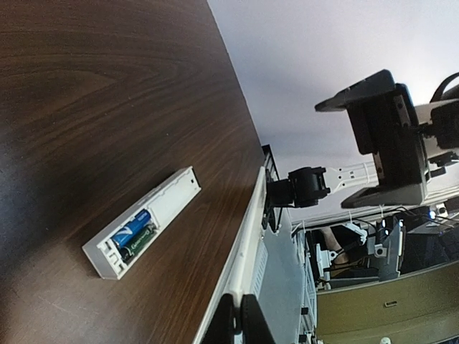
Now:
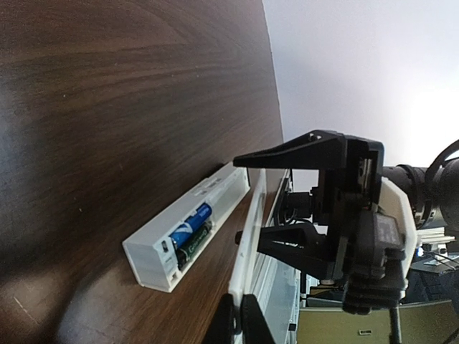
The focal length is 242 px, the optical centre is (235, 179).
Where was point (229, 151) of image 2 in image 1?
[179, 160]
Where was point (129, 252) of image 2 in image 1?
[87, 253]
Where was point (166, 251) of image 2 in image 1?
[109, 249]
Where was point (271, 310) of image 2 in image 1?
[268, 297]
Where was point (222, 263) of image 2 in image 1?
[188, 257]
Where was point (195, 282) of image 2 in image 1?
[158, 275]
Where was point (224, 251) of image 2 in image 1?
[190, 247]
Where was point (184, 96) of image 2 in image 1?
[120, 127]
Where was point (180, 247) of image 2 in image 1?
[123, 245]
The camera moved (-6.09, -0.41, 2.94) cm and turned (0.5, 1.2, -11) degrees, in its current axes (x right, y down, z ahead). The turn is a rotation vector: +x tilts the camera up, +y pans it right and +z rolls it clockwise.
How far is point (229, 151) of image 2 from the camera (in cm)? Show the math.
In image 1: (179, 160)
Lens distortion: small
Without the rotation = (179, 160) rotated by (-0.5, -1.2, 11) degrees = (178, 151)
Shift in x = 178 - 229 = -51 px
Pixels from centre = 178 - 235 = -57 px
Depth = (focal length × move right - pixels from centre × move ahead) / shift = (242 × (-6.09) - (-57) × 2.94) / (-51) = (-1473.78 - (-167.58)) / (-51) = -1306.2 / (-51) = 25.6 cm
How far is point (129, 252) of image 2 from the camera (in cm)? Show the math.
In image 1: (87, 253)
Lens distortion: too large to triangulate
Depth ≈ 10.9 cm
